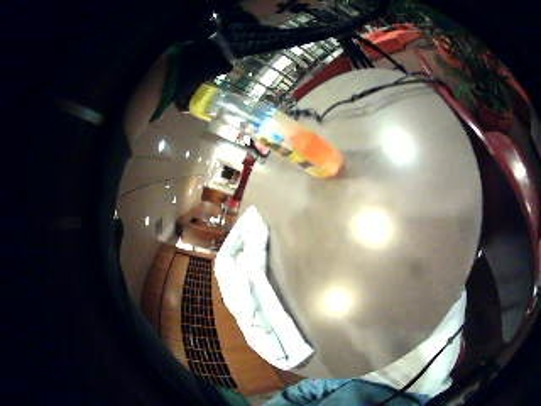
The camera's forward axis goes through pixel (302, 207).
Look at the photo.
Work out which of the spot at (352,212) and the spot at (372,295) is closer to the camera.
The spot at (372,295)
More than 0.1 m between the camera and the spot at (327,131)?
Yes
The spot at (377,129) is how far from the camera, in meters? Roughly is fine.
0.13 m
